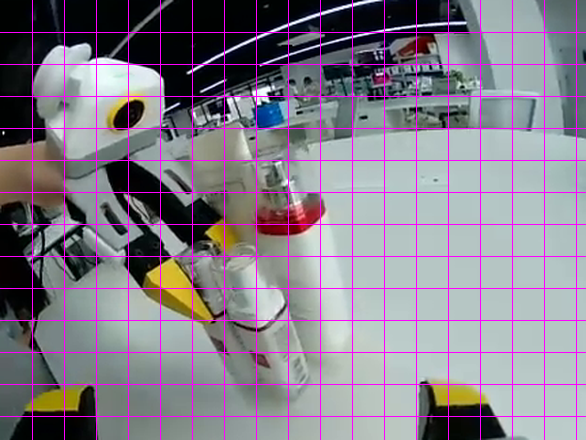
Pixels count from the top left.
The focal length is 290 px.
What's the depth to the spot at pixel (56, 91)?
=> 10.8 cm
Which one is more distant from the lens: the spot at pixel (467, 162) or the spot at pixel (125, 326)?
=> The spot at pixel (467, 162)
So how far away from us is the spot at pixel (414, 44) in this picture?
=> 435.4 cm
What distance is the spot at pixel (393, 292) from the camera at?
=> 26.2 cm
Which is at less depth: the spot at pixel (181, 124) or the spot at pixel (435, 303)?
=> The spot at pixel (435, 303)
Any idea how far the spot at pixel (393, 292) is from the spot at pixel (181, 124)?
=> 596.4 cm
